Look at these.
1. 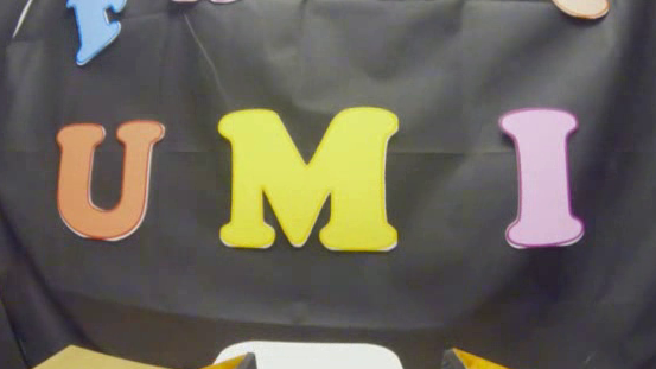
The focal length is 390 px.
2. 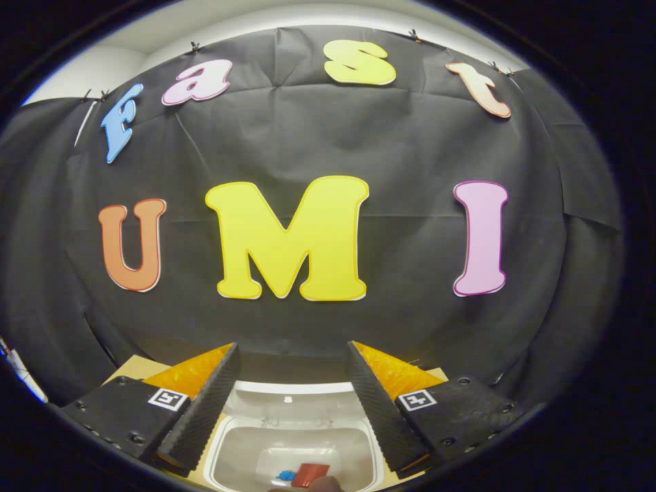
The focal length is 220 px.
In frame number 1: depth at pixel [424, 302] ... 66.8 cm
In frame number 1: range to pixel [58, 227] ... 73.0 cm
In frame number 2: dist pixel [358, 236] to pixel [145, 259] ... 54.8 cm
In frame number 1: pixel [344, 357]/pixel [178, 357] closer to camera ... Pixel [344, 357]
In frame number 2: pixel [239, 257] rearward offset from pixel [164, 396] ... 39.2 cm
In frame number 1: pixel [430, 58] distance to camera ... 69.8 cm
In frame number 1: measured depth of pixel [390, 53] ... 71.1 cm
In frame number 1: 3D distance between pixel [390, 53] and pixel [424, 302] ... 55.5 cm
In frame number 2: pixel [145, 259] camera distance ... 42.8 cm
